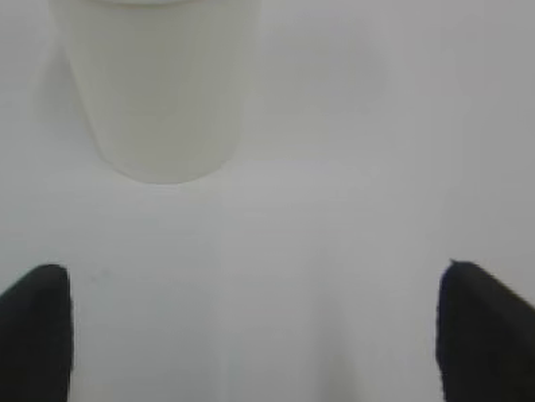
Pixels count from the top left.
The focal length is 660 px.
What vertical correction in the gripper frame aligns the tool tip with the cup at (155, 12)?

Up 4.2 centimeters

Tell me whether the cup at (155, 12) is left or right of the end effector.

Left

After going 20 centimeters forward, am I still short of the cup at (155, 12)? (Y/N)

N

